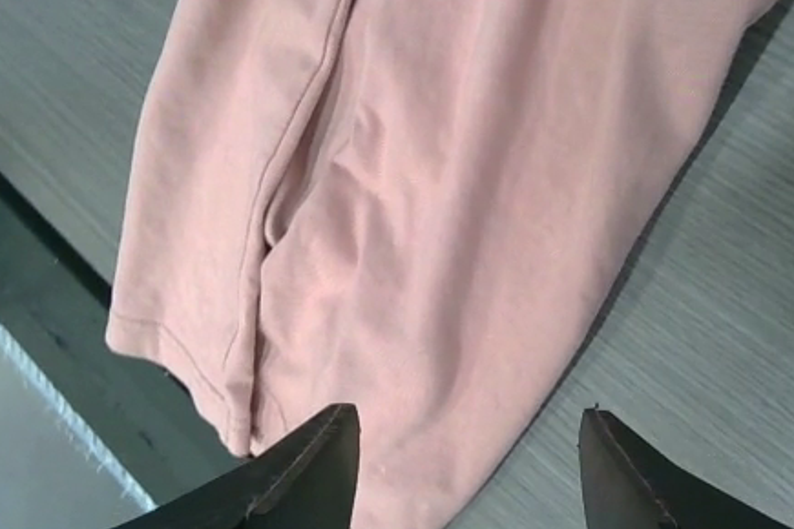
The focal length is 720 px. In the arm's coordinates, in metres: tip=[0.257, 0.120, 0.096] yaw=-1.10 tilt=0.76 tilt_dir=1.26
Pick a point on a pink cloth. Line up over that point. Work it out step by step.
Pink cloth: at (426, 110)
Where the gripper would land: (630, 312)
Error right in the image ~ -0.066 m
Error up in the image ~ 0.056 m
Image right, in the arm's axes = (cos(yaw), sin(yaw)) = (cos(-1.10), sin(-1.10)) = (0.454, -0.891)
Image up, in the arm's axes = (-sin(yaw), cos(yaw)) = (0.891, 0.454)
Move = error right * image right + error up * image up = -0.066 * (0.454, -0.891) + 0.056 * (0.891, 0.454) = (0.020, 0.084) m
New position = tip + move = (0.257, 0.120) + (0.020, 0.084) = (0.277, 0.204) m
Length of the move = sqrt(0.020**2 + 0.084**2) = 0.086 m
Already lined up (within 0.02 m)? 0.086 >= 0.02, so no
